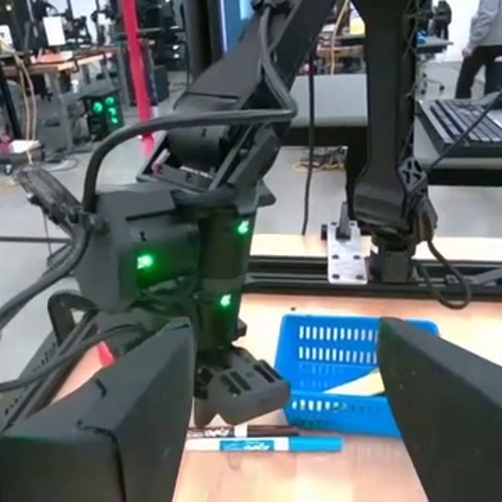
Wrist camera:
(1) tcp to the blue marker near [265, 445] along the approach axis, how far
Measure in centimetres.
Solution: 22 cm
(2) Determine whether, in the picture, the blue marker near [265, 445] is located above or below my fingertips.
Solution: below
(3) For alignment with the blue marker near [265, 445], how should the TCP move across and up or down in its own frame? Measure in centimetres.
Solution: right: 1 cm, down: 24 cm
